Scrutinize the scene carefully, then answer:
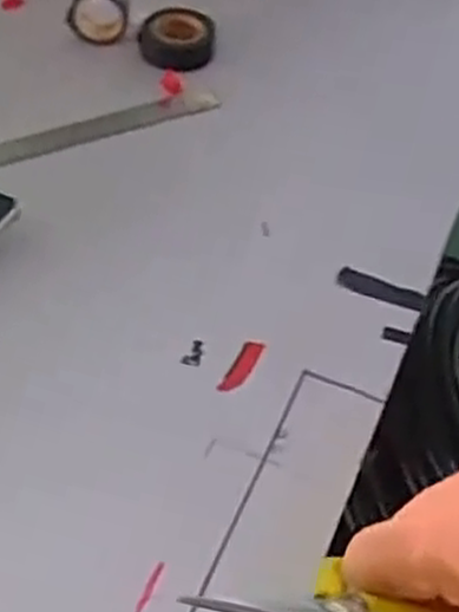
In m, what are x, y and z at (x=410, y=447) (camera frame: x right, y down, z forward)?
(0.212, 0.167, 1.099)

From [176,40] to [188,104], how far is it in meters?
0.058

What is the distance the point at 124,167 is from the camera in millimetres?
628

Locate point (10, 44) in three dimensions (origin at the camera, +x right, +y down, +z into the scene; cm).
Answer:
(-16.1, -19.1, 67.9)

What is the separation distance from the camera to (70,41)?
675 millimetres

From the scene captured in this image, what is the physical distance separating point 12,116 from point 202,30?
0.508 ft

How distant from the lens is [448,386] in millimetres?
1148

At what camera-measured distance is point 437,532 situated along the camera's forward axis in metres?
0.293

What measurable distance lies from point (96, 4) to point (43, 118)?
0.096m

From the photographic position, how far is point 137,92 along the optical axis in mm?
694

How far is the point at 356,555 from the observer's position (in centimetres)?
29.5

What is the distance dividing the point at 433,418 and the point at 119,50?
637 millimetres

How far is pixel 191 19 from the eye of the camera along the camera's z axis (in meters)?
0.669

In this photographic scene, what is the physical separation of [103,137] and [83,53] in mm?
106

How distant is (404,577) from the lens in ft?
0.948

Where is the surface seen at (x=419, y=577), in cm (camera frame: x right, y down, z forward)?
(5.9, 8.5, 28.8)

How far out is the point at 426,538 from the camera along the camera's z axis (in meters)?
0.292

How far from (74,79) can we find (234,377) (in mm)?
311
